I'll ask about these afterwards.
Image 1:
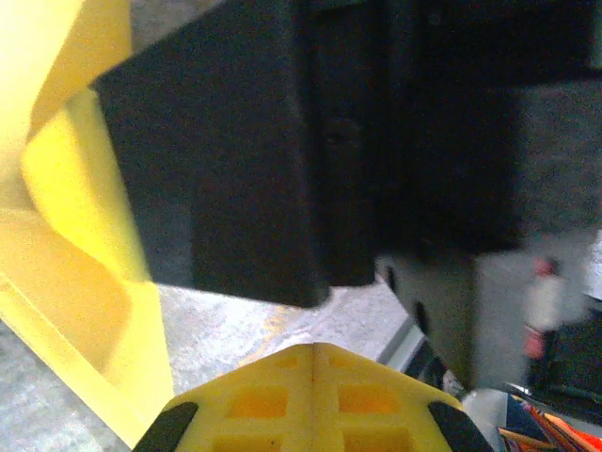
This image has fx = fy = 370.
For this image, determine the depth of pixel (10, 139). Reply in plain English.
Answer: Looks like 8.2 centimetres.
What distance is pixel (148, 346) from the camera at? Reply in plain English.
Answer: Roughly 11.5 centimetres.
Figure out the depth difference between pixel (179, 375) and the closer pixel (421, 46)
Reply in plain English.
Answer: Something like 6.4 centimetres.
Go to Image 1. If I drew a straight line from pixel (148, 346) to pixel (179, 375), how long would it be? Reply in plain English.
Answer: 1.8 centimetres or so.
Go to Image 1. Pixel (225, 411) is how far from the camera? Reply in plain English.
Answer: That's 6.2 centimetres.
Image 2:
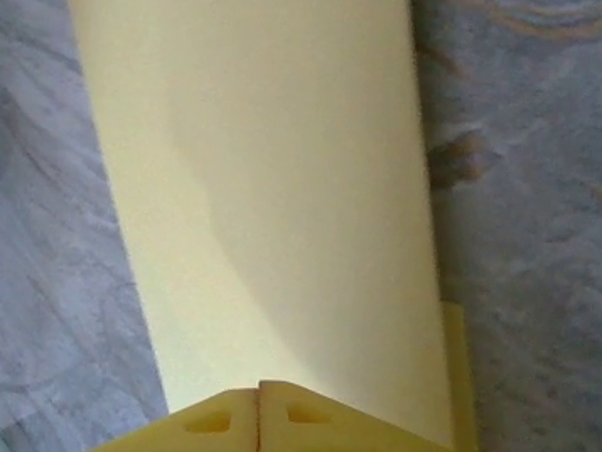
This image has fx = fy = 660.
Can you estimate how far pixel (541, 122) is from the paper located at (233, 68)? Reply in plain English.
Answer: Roughly 5.0 centimetres.
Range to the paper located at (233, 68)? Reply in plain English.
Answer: Maybe 10.4 centimetres.
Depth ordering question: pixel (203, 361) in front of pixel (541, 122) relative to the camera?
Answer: Nope
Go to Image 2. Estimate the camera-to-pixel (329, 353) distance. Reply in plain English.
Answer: It's about 11.1 centimetres away.
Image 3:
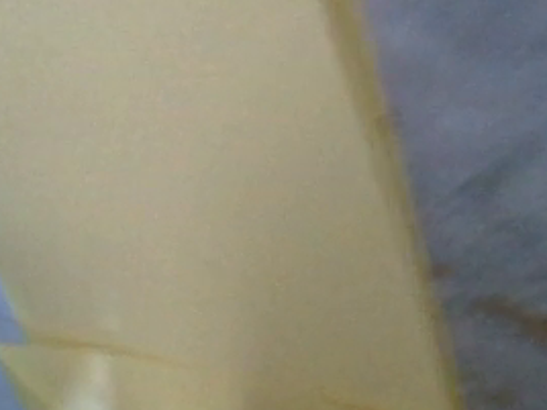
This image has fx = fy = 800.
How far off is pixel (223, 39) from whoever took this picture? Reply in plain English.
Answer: Estimated at 6.9 centimetres.
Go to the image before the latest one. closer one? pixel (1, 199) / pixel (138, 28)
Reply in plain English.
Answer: Pixel (138, 28).
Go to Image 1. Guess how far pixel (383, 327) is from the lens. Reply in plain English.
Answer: I'd say 23.7 centimetres.
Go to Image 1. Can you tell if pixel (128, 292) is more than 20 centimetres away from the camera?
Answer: Nope
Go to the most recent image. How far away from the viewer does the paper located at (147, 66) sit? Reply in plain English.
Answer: The depth is 7.9 centimetres.
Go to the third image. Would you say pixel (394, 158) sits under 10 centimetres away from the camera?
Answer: Yep
